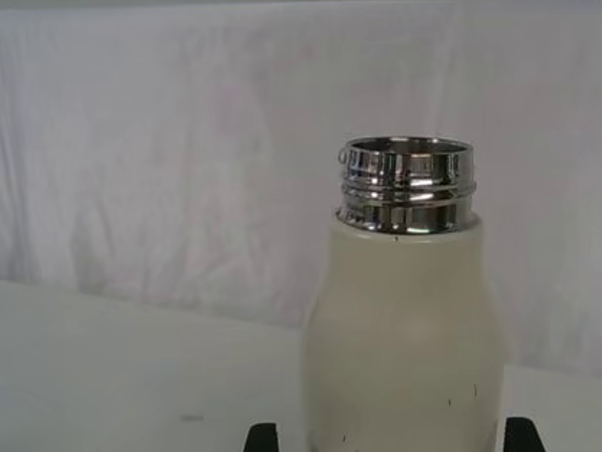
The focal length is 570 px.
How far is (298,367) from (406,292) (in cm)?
36.1

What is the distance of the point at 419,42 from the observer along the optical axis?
0.509 meters

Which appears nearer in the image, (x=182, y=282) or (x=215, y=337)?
(x=215, y=337)

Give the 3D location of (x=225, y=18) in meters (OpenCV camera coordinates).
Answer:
(-0.073, -0.207, 0.589)

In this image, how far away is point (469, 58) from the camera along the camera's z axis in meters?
0.493

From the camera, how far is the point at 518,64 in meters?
0.477

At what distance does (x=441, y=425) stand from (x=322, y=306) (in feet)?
0.150

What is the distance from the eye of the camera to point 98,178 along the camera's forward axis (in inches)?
27.82

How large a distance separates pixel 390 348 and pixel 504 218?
0.408 metres

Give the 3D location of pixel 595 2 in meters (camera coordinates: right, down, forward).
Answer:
(0.241, -0.185, 0.448)

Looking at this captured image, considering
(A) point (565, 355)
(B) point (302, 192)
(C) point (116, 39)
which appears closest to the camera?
(A) point (565, 355)

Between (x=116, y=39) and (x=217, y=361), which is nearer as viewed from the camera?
(x=217, y=361)

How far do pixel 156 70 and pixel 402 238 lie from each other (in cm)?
55.1

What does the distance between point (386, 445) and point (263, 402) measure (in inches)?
12.08

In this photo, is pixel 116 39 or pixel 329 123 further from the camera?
pixel 116 39

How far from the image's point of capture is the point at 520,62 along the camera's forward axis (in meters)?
0.476

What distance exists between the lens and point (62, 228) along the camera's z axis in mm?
751

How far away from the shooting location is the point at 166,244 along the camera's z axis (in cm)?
68.9

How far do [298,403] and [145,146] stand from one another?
36.6cm

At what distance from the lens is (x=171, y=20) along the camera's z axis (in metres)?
0.616

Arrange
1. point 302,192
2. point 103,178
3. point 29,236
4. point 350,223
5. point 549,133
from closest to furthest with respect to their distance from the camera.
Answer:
point 350,223, point 549,133, point 302,192, point 103,178, point 29,236

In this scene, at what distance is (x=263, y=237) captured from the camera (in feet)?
2.064

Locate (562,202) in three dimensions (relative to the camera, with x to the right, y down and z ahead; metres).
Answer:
(0.235, -0.021, 0.489)
